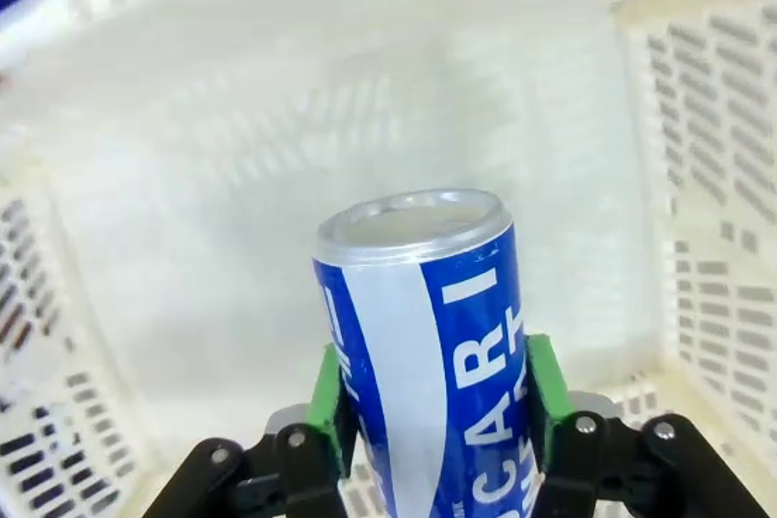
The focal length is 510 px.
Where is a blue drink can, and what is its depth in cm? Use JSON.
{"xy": [417, 273], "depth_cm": 10.4}
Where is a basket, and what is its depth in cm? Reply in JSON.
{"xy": [627, 68], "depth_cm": 25.8}
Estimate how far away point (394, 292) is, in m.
0.106
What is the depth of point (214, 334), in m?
0.290
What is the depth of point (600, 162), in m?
0.272
